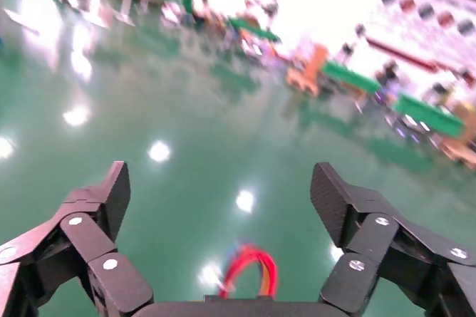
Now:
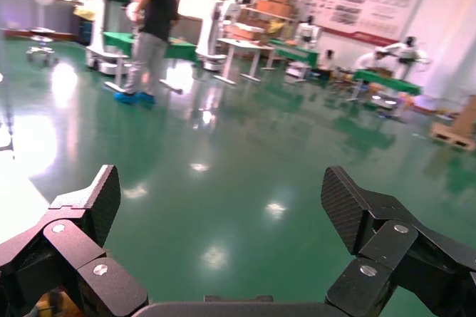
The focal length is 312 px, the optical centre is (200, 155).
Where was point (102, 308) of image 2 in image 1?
on the gripper
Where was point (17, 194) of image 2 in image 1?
out of view
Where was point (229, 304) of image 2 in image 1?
on the gripper
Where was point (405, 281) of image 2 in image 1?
on the gripper
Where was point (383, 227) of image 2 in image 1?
on the gripper
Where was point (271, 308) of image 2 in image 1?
on the gripper
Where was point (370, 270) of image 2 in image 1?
on the gripper
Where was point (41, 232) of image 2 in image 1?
on the gripper
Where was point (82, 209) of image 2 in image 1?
on the gripper
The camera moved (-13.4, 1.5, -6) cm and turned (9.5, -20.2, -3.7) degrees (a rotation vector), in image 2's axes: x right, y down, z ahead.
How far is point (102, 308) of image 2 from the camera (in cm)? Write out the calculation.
In image 1: it moves with the camera, so can't triangulate
Estimated depth ≈ 7.2 cm
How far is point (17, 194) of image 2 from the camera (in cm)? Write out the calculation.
In image 1: out of view, so can't triangulate
Estimated depth ≈ 97.8 cm
